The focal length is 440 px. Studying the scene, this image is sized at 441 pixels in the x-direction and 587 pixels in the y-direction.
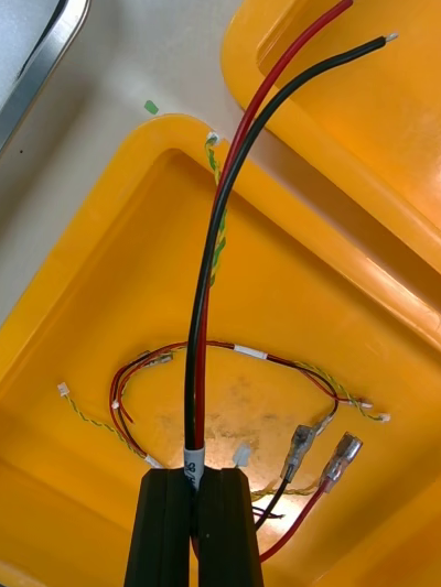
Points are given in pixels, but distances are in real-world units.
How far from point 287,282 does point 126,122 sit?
0.138 meters

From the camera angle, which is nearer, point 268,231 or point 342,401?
point 268,231

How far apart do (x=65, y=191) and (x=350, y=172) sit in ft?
0.539

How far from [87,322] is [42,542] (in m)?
0.159

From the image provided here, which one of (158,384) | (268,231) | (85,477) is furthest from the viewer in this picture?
(85,477)

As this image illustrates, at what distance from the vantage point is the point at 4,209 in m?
0.259

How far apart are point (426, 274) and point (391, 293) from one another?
80 millimetres

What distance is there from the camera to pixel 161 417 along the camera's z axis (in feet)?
1.030

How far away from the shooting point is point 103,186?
7.49 inches

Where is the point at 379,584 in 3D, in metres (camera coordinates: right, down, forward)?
(0.116, 0.213, 0.334)

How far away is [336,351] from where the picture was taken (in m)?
0.298

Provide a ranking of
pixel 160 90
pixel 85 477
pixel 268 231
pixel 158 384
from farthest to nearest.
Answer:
1. pixel 85 477
2. pixel 158 384
3. pixel 268 231
4. pixel 160 90

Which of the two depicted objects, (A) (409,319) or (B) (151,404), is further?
(B) (151,404)

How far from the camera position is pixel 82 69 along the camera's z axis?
231mm

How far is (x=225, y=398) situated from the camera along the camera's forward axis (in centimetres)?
31.0

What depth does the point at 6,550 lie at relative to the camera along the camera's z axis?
0.282m

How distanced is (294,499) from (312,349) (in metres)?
0.131

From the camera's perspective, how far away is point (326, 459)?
333 mm

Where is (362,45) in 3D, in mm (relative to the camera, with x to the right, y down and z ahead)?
(77, -134, 231)

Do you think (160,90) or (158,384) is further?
(158,384)

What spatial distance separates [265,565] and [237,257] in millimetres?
271

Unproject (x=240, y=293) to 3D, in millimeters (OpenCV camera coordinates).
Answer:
(13, 0, 281)

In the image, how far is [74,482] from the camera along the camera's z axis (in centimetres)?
33.5
